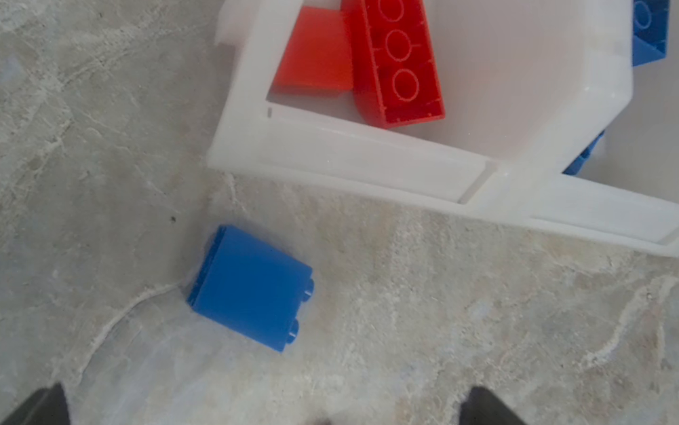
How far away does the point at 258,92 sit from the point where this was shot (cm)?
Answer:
13.2 centimeters
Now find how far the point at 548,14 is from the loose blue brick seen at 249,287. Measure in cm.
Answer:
14.3 centimeters
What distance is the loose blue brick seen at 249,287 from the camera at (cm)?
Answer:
16.9 centimeters
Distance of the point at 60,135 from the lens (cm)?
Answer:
15.1 centimeters
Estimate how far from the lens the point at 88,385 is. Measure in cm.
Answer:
15.7 centimeters
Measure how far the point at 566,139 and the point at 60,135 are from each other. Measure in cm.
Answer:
18.0 centimeters
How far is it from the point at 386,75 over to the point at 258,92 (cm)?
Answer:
7.7 centimeters
